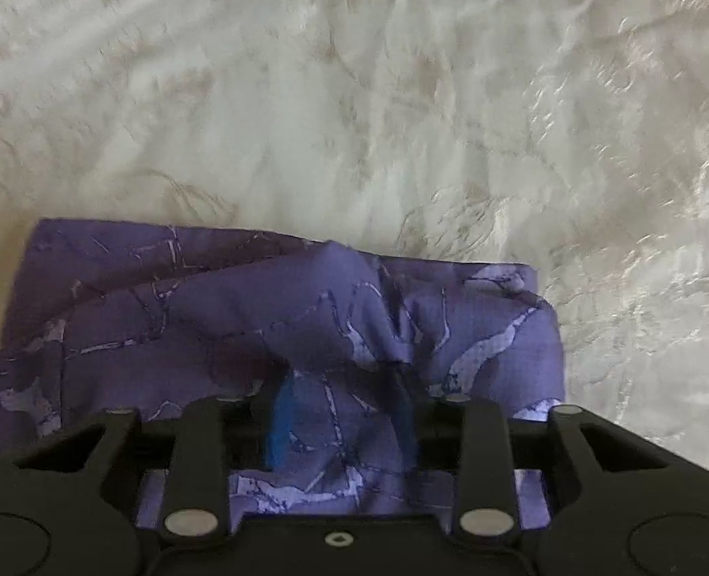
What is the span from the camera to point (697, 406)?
158 millimetres

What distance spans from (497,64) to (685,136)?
0.10 meters

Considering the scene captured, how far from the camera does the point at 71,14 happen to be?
0.996 feet

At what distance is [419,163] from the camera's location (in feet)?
0.66

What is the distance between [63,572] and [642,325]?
7.70 inches

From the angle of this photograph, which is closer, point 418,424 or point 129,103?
point 418,424

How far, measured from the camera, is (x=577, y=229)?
18.4cm

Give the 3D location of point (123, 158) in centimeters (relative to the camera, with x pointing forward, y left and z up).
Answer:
(22.3, 11.5, 6.4)

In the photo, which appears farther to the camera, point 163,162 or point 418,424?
point 163,162

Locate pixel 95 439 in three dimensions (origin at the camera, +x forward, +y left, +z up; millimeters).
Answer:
(78, 46, -28)

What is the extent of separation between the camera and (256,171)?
0.21m

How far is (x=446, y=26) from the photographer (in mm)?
238

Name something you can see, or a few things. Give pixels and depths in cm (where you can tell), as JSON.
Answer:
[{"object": "garment", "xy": [236, 331]}, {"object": "bedspread", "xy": [404, 56], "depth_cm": 23.1}]

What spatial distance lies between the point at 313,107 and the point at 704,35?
0.25 m

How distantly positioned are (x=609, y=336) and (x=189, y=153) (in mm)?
198

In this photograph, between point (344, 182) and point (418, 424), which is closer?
point (418, 424)

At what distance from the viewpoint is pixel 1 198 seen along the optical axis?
23.0 centimetres

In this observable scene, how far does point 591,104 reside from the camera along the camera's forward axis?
208mm
